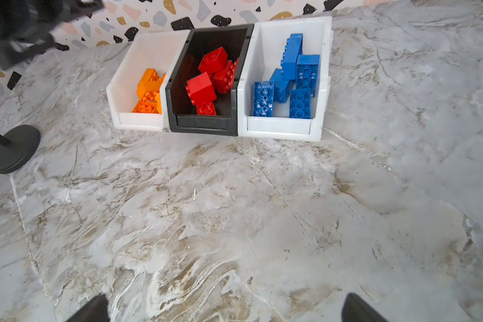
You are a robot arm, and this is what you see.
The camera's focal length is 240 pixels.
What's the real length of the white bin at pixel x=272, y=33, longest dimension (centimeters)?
18.6 cm

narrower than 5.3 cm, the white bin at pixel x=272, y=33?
no

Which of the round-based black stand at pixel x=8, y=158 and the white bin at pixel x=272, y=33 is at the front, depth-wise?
the white bin

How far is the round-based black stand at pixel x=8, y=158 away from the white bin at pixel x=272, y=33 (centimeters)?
58.2 cm

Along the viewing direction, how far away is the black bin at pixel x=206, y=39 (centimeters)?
43.6 cm

